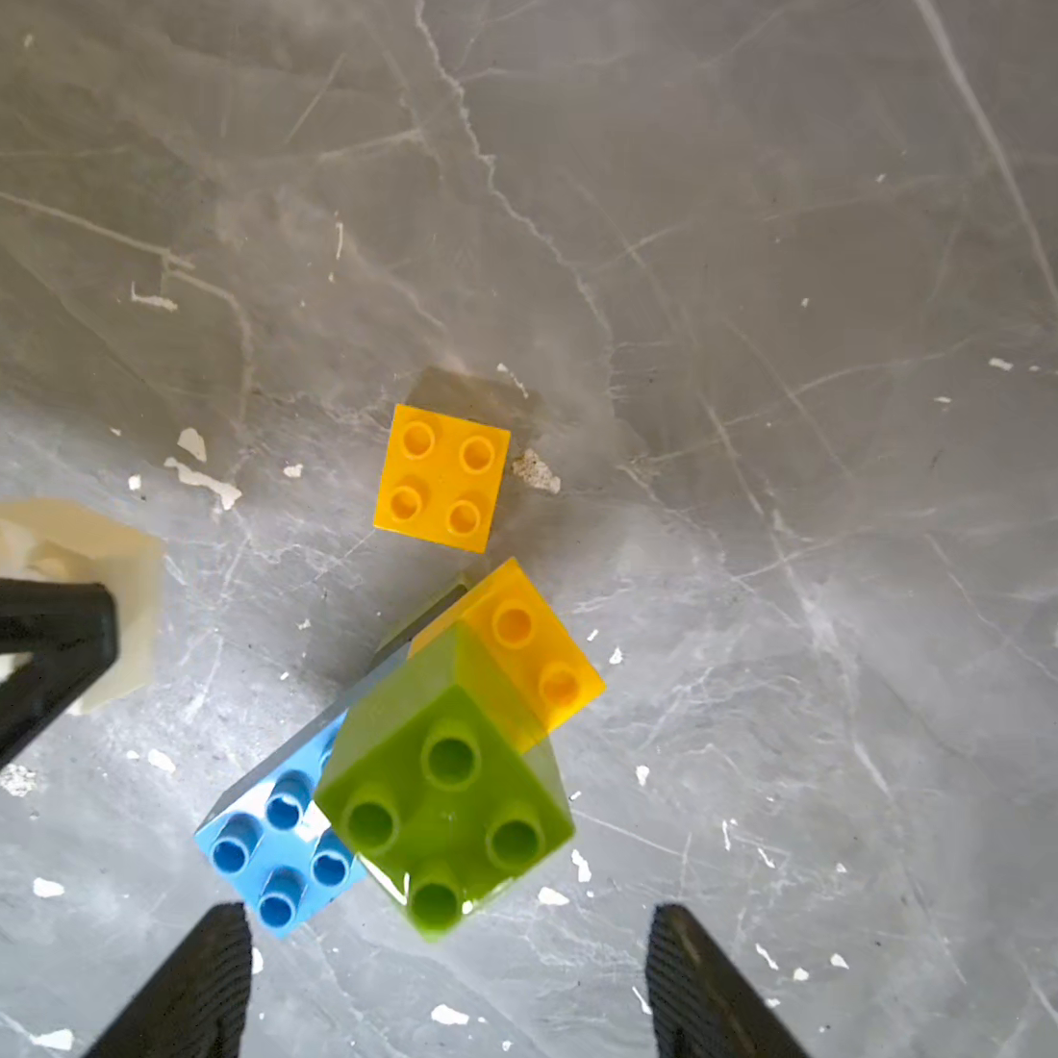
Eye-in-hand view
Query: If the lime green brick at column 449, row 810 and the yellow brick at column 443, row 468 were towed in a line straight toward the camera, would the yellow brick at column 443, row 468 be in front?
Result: No.
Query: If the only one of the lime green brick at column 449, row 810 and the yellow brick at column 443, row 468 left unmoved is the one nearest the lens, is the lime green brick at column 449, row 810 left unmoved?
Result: Yes.
